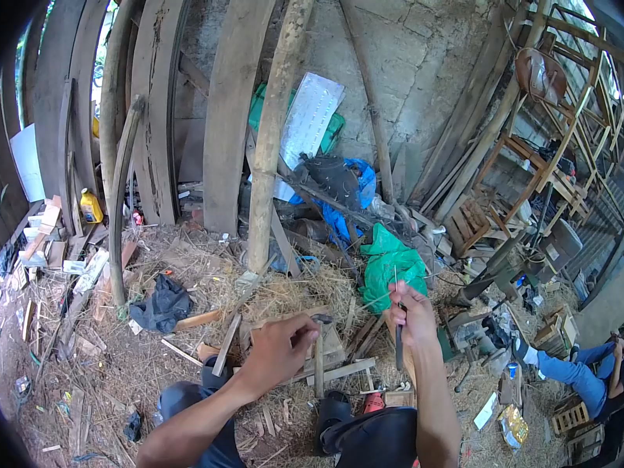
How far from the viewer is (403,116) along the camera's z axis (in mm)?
1265

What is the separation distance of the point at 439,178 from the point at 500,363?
125.7 centimetres

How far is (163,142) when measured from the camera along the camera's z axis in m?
0.803

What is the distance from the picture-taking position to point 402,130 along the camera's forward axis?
1.317 metres

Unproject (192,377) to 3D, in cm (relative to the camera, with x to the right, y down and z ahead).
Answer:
(-42.0, 48.3, 64.3)

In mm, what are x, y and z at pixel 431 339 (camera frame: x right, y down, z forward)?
(185, 166, 318)

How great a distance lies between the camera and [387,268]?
0.934 meters

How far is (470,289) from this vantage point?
850mm

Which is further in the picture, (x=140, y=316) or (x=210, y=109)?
(x=210, y=109)

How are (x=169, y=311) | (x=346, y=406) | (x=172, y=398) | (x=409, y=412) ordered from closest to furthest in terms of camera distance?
1. (x=172, y=398)
2. (x=409, y=412)
3. (x=346, y=406)
4. (x=169, y=311)

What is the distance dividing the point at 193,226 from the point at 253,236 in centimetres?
42.2

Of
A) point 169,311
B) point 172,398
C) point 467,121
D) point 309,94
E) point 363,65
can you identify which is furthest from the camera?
point 467,121

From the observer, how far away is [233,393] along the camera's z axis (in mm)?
223

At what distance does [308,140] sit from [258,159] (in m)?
0.464

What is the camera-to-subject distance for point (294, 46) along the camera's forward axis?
0.601m

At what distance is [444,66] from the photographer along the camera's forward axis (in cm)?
99.5

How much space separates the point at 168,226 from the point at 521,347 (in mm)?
2125

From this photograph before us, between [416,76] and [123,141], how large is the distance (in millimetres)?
1471

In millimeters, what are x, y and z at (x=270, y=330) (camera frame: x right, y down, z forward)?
(-52, 117, 275)

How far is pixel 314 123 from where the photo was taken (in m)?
1.125

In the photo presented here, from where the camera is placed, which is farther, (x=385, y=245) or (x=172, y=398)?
(x=385, y=245)

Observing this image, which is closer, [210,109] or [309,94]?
[210,109]

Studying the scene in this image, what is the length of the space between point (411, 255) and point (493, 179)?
4.723ft
